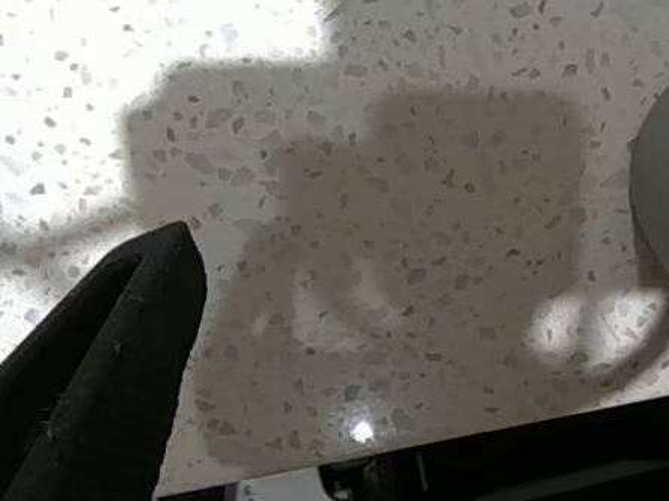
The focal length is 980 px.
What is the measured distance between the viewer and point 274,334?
23.7cm

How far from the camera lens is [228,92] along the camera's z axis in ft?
0.71

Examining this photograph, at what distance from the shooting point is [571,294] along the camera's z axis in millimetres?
237

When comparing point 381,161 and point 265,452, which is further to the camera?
point 265,452

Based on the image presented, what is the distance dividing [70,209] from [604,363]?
0.434 feet

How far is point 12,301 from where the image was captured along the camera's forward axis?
0.759 feet

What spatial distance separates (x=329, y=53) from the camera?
21.4 centimetres

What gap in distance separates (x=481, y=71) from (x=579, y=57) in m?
0.02

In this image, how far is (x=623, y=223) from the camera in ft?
0.76

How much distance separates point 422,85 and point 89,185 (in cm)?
7.5

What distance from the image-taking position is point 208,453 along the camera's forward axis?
0.25m

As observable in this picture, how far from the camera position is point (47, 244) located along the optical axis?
0.23 m

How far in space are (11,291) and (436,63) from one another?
10.6cm

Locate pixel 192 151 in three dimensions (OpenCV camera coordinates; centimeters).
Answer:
(-3.0, -2.1, 22.0)

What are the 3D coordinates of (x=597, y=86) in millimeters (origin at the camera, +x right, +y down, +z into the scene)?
(60, -37, 218)

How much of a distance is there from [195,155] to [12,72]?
3.9cm

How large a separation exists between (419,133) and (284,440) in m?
0.08

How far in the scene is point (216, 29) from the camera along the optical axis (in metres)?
0.21

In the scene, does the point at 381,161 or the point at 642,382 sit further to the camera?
the point at 642,382

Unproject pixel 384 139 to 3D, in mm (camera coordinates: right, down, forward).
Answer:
(12, -25, 221)
